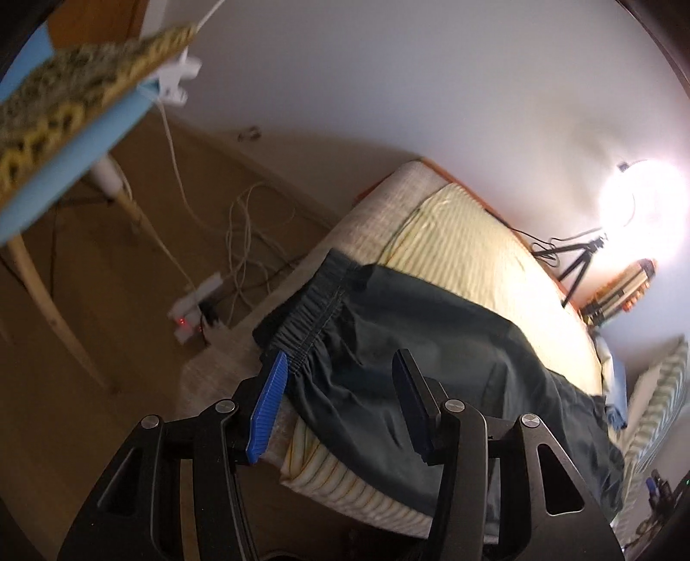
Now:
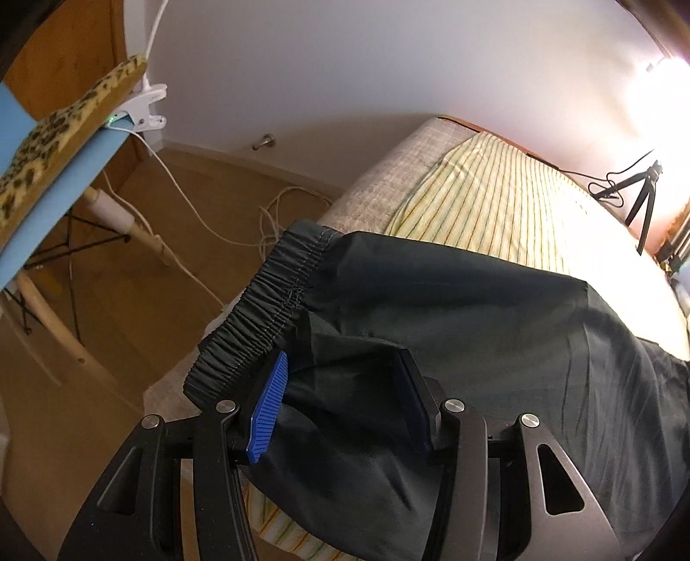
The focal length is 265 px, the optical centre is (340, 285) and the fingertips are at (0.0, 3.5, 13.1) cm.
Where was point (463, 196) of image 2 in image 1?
[432, 242]
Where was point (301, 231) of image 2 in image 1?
[338, 256]
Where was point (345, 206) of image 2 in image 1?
[349, 235]
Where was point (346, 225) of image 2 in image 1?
[351, 252]
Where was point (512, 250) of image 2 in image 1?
[459, 290]
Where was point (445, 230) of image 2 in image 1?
[417, 268]
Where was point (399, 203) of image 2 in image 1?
[388, 241]
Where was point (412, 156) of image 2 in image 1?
[397, 200]
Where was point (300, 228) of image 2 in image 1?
[337, 254]
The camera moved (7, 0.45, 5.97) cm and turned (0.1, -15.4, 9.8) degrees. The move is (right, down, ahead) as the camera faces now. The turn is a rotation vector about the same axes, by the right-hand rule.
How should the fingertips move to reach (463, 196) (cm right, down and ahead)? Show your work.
Same point in image 1: (432, 242)
Lens distortion: too large to triangulate
Estimated depth ≈ 21.6 cm
Right of the camera ≈ 11.4 cm
Down from the camera ≈ -8.3 cm
Offset = (right, down, depth) - fingertips = (11.4, -8.3, 21.6) - (0.0, 3.5, 13.1) = (11.4, -11.8, 8.5) cm
Is that point where the fingertips would close? no
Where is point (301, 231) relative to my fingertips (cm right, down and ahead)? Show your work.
Same point in image 1: (338, 256)
Lens distortion: small
With the camera's turn undone = (338, 256) rotated by (-0.1, 15.4, -9.8) degrees = (405, 250)
Shift in x = 405 - 301 = 104 px
Pixels from centre = 405 - 340 = 65 px
Depth = (focal length × move right - pixels from centre × move ahead) / shift = (265 × 7 - 65 × 5.97) / 104 = (1855 - 388.05) / 104 = 1466.95 / 104 = 14.1 cm
Right of the camera ≈ -2.2 cm
Down from the camera ≈ -3.0 cm
Offset = (right, down, depth) - fingertips = (-2.2, -3.0, 14.1) - (0.0, 3.5, 13.1) = (-2.2, -6.5, 1.0) cm
Is that point where the fingertips would close? no
